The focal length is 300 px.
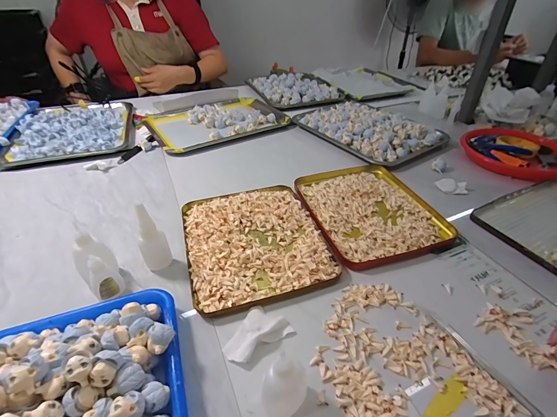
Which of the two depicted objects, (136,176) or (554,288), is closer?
(554,288)

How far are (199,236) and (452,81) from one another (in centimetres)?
120.0

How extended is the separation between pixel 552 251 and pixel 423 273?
19.2cm

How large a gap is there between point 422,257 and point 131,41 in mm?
1103

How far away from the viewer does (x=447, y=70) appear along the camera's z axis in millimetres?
1232

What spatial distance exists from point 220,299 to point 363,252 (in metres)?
0.21

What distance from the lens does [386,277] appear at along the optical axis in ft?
1.33

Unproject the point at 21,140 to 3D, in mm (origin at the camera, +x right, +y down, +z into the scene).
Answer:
(-600, -156, 743)

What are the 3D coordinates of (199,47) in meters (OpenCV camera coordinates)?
(-0.281, -0.578, 1.126)

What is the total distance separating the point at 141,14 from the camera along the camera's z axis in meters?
1.02

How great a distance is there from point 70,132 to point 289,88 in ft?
2.11

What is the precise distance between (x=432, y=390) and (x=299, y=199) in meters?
0.34

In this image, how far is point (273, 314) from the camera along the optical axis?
0.36 meters

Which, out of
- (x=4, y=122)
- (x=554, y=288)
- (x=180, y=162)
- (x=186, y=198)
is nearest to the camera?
(x=554, y=288)

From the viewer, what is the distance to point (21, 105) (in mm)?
886

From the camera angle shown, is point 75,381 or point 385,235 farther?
point 385,235

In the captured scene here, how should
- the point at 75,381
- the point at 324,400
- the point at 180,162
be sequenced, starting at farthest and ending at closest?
the point at 180,162
the point at 324,400
the point at 75,381

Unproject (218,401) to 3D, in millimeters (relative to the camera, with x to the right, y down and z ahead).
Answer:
(-59, 190, 287)

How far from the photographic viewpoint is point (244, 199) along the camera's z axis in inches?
20.87

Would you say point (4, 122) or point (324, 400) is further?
point (4, 122)

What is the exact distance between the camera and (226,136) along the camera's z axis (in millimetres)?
778

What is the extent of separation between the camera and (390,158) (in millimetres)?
654

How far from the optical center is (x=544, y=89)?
2.847 feet
